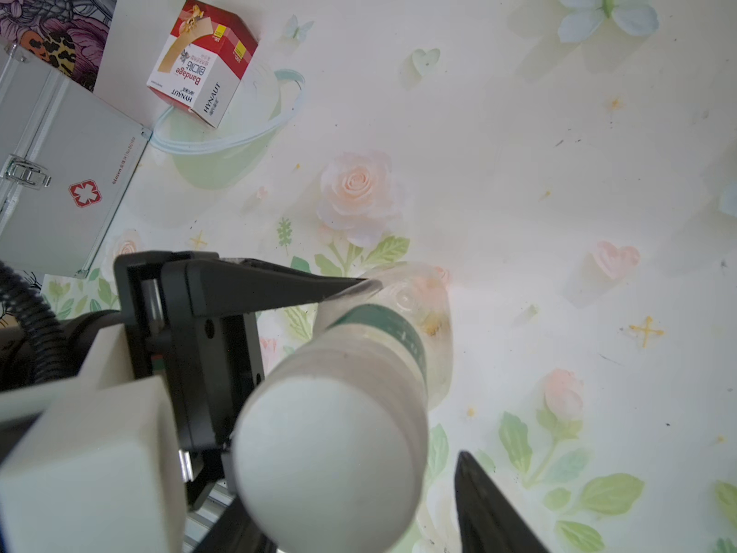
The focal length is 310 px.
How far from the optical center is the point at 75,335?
0.13m

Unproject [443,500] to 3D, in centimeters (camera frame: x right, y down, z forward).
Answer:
(7.6, 21.4, 30.8)

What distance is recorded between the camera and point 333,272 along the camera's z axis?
37.9 cm

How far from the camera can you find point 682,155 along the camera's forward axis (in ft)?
0.97

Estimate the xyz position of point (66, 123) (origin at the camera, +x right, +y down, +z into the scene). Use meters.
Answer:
(-0.395, -0.186, 0.410)

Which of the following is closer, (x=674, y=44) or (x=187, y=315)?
(x=187, y=315)

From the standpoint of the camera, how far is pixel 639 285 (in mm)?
290

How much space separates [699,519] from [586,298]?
7.40 inches

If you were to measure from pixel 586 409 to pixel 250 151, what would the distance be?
0.49 metres

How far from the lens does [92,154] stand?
1.465 feet

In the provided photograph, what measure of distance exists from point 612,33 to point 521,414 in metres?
0.38

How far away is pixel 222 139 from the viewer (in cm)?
46.0

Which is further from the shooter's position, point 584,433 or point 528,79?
point 528,79

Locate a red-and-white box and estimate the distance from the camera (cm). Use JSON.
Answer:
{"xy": [201, 62], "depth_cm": 43.0}

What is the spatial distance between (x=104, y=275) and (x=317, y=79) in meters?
0.43

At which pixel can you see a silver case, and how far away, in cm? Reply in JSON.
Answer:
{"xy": [29, 158], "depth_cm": 39.4}

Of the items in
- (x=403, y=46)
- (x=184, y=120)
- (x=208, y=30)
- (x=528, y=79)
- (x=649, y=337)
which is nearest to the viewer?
(x=649, y=337)

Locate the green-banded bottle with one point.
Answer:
(388,330)

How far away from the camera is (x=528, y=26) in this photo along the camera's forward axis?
1.170 feet

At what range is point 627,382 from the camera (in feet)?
0.92
